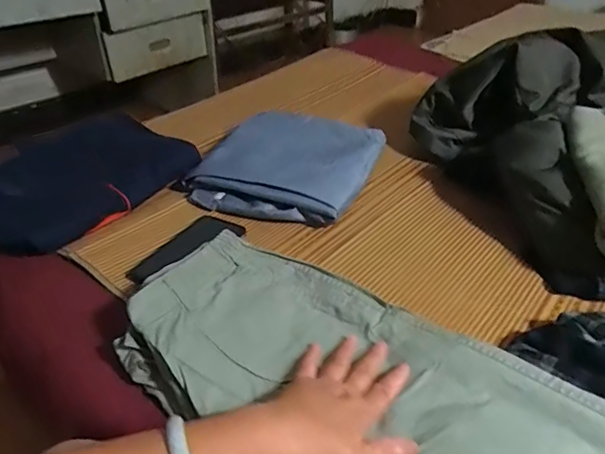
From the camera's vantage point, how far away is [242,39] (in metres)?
1.99

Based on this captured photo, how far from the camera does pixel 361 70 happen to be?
1.24 meters

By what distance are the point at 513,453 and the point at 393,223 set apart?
375mm

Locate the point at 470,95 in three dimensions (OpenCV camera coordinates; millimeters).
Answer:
(275, -215, 769)

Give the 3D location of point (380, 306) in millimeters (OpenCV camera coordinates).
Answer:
(91, 93, 545)

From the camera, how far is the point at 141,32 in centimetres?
139.4

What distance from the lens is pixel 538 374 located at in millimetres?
449

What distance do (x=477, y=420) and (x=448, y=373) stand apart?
0.174ft

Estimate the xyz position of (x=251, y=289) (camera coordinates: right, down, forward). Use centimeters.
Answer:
(-6.1, 7.4, 55.6)

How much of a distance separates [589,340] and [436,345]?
149mm

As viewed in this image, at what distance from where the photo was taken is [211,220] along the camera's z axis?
702 mm

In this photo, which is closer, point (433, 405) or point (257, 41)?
point (433, 405)

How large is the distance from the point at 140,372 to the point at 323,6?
2.13 meters

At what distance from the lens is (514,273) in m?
0.63

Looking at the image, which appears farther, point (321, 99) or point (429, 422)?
point (321, 99)

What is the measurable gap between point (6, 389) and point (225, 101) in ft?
2.45

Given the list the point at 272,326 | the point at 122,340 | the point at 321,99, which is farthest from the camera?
the point at 321,99

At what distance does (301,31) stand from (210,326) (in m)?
2.08

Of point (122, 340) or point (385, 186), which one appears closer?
point (122, 340)

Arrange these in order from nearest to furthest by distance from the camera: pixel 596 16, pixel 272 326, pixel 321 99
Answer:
pixel 272 326
pixel 321 99
pixel 596 16

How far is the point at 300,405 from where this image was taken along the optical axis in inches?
15.82

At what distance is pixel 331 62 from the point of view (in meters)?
1.24

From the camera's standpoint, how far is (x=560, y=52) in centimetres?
73.2
